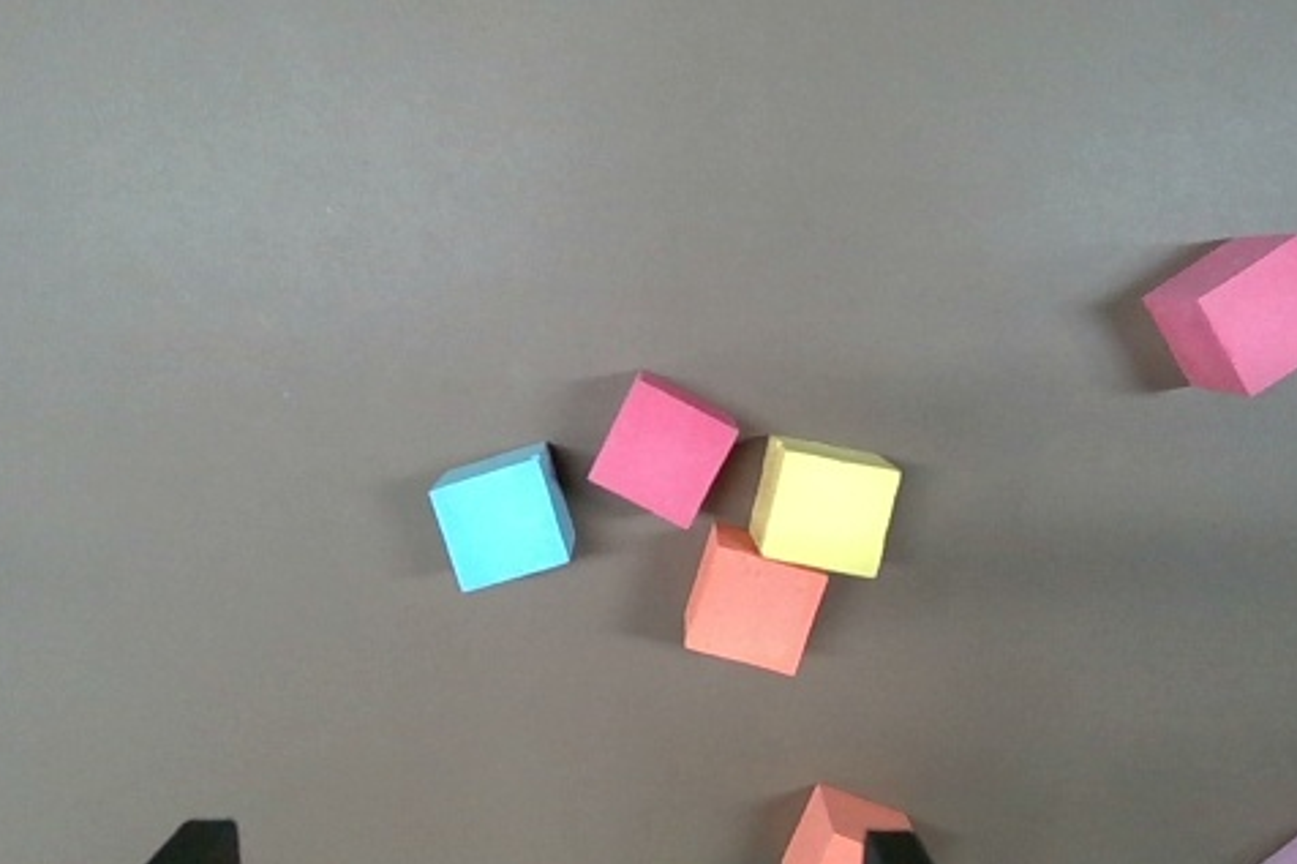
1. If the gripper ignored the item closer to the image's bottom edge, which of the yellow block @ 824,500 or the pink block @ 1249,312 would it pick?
the pink block
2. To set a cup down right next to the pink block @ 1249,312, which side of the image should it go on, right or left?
right
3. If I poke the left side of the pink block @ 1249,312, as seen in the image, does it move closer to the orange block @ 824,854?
no
